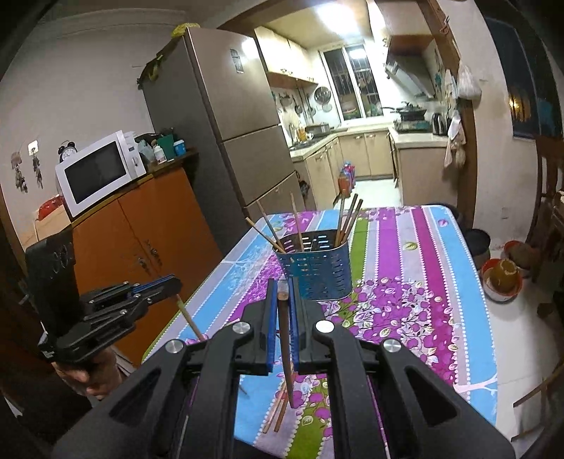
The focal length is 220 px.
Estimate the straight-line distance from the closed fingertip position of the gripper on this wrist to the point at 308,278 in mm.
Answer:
322

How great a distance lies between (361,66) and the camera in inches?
101.67

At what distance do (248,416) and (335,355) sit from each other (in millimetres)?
352

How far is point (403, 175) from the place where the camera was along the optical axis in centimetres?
151.6

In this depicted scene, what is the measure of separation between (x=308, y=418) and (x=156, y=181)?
107.8 centimetres

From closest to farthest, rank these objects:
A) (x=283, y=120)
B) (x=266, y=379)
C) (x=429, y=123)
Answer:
(x=266, y=379)
(x=429, y=123)
(x=283, y=120)

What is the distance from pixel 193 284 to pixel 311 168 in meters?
1.44

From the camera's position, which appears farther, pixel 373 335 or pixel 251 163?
pixel 251 163

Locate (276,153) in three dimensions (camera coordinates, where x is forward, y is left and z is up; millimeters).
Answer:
(1295, 46, 501)

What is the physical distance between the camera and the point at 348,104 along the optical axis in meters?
3.06

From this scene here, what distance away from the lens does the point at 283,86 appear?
2545mm

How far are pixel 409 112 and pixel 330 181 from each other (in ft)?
4.06

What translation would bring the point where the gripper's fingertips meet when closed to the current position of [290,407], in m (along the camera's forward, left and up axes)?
(0.144, -0.010, -0.254)

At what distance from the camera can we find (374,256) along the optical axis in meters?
0.54

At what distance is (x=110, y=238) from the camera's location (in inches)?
27.59

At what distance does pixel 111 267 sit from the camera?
0.70 meters

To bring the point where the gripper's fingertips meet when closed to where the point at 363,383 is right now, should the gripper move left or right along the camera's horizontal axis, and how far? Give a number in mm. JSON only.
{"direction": "right", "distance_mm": 23}

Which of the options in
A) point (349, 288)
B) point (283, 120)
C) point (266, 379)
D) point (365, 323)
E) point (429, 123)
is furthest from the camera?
point (283, 120)

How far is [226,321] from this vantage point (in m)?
0.49

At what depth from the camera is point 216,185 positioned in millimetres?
1125

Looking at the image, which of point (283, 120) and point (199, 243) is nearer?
point (199, 243)

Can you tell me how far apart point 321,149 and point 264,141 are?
4.137ft

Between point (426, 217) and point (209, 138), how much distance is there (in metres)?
1.02

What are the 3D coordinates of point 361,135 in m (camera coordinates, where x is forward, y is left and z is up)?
(2.788, -1.138, 1.429)

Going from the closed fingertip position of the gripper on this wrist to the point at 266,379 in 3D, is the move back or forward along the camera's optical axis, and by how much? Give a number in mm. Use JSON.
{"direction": "forward", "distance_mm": 207}

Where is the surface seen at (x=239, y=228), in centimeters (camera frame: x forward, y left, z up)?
(121.4, 24.8, 2.7)
